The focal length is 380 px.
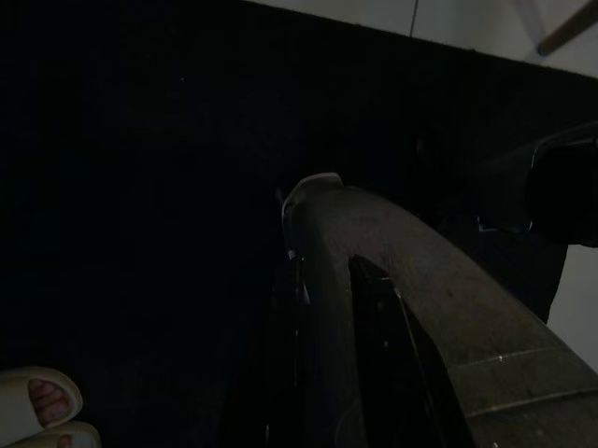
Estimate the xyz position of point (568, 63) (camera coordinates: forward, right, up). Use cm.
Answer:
(59.1, 41.5, 24.8)

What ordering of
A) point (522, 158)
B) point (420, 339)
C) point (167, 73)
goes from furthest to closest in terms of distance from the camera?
point (167, 73) → point (522, 158) → point (420, 339)

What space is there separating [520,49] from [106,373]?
0.772 metres

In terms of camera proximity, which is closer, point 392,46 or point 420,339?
point 420,339

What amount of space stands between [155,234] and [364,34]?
401mm

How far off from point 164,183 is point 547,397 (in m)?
0.496

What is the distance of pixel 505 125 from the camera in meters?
0.579

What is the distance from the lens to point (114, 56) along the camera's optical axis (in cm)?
48.6

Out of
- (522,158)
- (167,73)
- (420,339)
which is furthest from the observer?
(167,73)

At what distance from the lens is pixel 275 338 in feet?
0.253

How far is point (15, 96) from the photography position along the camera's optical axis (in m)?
0.476

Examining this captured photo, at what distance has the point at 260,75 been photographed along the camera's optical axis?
51.5 centimetres

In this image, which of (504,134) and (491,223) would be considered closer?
(491,223)

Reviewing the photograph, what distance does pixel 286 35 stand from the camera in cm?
51.4

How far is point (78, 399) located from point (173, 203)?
28.4cm

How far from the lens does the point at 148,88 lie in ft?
1.630

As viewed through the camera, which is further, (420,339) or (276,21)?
(276,21)

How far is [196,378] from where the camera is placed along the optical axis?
0.546 m

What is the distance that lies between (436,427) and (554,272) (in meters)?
0.699

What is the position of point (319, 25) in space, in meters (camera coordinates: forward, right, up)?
(0.519, 0.024, 0.270)

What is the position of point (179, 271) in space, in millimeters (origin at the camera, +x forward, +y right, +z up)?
(532, -169, -67)

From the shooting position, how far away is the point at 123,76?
19.33 inches

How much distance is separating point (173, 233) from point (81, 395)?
0.255m
